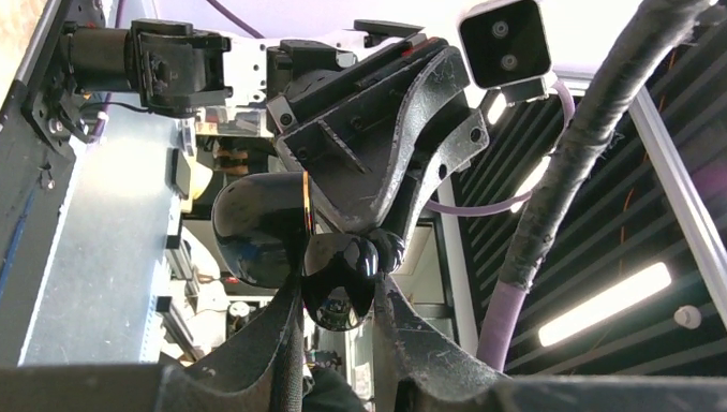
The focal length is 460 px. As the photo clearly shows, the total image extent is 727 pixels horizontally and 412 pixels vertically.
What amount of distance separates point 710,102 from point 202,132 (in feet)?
7.707

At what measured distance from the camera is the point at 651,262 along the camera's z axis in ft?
8.368

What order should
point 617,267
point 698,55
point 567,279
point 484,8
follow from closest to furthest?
1. point 484,8
2. point 698,55
3. point 617,267
4. point 567,279

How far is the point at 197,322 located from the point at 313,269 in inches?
40.41

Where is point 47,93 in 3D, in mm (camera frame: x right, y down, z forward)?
(-285, -101, 404)

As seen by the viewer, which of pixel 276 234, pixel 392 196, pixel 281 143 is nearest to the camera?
pixel 276 234

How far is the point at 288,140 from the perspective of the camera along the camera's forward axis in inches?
8.53

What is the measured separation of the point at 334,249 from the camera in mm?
125

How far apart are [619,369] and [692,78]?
1635 millimetres

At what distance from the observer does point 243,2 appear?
76.0 cm

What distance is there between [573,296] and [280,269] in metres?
3.329

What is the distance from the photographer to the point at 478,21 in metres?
0.250

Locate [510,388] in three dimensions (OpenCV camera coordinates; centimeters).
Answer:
(1.2, 1.6, 3.9)

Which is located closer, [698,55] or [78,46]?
[78,46]

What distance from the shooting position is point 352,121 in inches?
8.78

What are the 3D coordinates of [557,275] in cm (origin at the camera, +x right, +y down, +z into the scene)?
(133.1, 48.0, 323.9)

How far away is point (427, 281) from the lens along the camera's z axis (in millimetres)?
4498

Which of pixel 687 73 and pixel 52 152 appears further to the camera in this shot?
pixel 687 73

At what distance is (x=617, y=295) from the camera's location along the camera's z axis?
2572 millimetres

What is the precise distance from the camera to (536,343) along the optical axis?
3.313 meters

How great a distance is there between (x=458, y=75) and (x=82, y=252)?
0.455m

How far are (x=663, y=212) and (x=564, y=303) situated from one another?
955mm

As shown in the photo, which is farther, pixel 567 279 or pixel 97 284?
pixel 567 279
